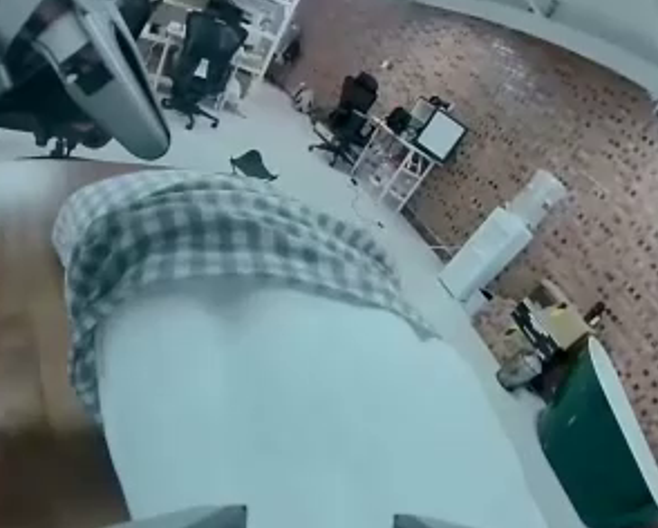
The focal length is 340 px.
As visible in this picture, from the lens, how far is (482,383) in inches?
88.39

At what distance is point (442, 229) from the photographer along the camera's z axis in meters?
3.882

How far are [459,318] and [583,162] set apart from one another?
6.242 feet

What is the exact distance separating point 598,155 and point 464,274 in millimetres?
1697

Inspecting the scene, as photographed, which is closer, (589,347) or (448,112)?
(589,347)

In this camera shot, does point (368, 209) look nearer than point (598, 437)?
No

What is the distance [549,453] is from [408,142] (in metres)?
3.333

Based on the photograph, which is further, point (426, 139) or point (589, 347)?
point (426, 139)

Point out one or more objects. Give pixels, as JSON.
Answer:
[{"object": "white pillow", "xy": [283, 426]}]

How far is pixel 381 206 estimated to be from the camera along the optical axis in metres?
4.013

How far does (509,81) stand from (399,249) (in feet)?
7.750

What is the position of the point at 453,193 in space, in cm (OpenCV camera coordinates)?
(140.8, -83.7, 385.1)

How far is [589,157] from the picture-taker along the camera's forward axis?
2755mm

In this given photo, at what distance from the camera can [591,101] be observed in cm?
279.0

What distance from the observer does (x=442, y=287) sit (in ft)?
10.344

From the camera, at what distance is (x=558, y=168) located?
2.971 meters

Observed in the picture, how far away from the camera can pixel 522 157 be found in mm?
3274

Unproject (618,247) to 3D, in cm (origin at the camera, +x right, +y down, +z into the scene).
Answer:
(244.6, -26.3, 244.4)
